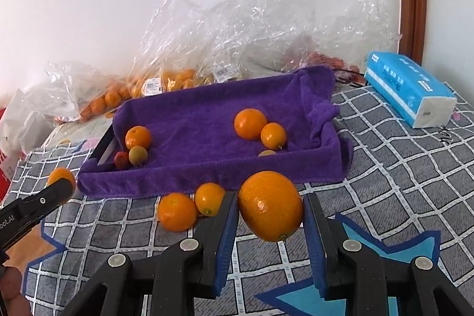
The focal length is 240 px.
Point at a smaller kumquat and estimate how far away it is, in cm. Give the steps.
Location: (273, 136)
Edge pixels: (263, 127), (283, 146)
Apparent size = √((283 − 263)² + (146 − 127)²) = 28 px
Real size ≈ 3.3 cm
Depth = focal length × real size ÷ apparent size = 240 × 3.3 ÷ 28 = 28.3 cm
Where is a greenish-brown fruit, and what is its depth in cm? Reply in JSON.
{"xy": [138, 155], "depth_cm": 29.0}
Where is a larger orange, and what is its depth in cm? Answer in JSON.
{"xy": [250, 124], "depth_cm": 30.3}
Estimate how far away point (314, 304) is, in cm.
14.9
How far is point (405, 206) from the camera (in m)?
0.198
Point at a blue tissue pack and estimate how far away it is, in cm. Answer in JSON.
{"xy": [407, 87], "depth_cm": 30.2}
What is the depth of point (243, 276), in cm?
17.6
